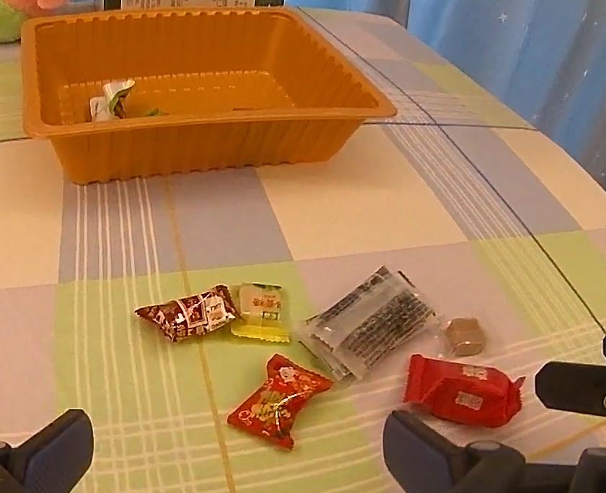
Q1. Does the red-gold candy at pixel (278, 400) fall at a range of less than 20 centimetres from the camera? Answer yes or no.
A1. no

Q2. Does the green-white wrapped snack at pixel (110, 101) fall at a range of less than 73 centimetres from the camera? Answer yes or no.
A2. yes

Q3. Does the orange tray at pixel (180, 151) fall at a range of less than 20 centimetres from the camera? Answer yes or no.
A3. no

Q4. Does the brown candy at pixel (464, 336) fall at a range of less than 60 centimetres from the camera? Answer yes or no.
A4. yes

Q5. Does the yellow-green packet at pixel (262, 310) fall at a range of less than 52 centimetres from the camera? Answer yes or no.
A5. yes

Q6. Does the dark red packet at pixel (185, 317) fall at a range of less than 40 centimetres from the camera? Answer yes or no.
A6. yes

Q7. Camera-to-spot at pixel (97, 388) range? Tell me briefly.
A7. Looks like 24.4 centimetres.

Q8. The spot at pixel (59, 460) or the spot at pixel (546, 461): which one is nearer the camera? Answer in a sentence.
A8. The spot at pixel (59, 460) is nearer.

